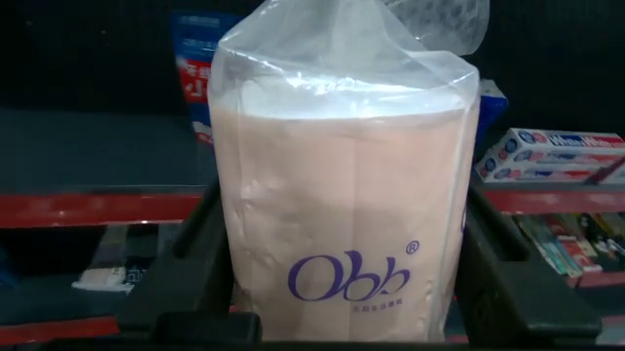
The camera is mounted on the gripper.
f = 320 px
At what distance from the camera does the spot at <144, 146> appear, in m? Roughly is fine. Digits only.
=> 0.41
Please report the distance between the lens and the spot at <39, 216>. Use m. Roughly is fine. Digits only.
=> 0.36
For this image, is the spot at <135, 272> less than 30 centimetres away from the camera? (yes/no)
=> No
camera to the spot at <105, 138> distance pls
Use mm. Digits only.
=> 414
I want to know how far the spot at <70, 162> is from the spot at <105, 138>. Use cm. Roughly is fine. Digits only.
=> 5
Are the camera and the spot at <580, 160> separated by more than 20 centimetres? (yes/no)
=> Yes
